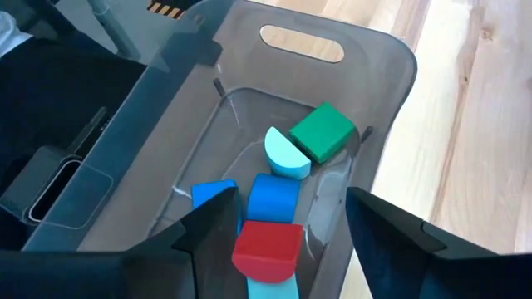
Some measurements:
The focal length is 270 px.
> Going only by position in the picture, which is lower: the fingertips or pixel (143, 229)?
Pixel (143, 229) is lower in the picture.
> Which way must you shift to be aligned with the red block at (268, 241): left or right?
Left, judging by the image.
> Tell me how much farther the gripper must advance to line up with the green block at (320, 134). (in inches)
3.3 in more.
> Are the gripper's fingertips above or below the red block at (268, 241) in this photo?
The gripper's fingertips appear above the red block at (268, 241) in the photo.
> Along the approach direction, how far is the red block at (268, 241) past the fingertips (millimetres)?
Approximately 30 mm.
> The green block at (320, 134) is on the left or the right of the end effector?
That's right.
